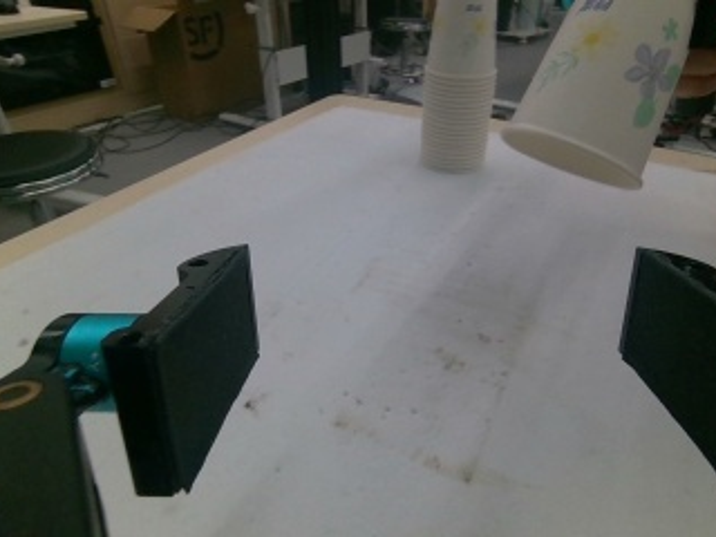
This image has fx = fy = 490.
the depth at pixel (177, 48)? I need it in m. Leave out the unit. -> 2.29
Compared with pixel (607, 274), is pixel (321, 495) farther from the camera? (Y/N) -> N
If you measured straight from pixel (321, 495) to pixel (155, 23) with a ruler, what would you get? I need it in m. Leave out the unit. -> 2.50
Roughly how far is pixel (356, 25) from pixel (177, 48) in the actual scene? I need it in m. Leave out the unit. -> 0.95
Quick one: depth of pixel (488, 108)? I need it in m. Leave out the unit. -> 0.49
Which of pixel (135, 144) and pixel (356, 25) is at the front, depth-wise? -> pixel (135, 144)
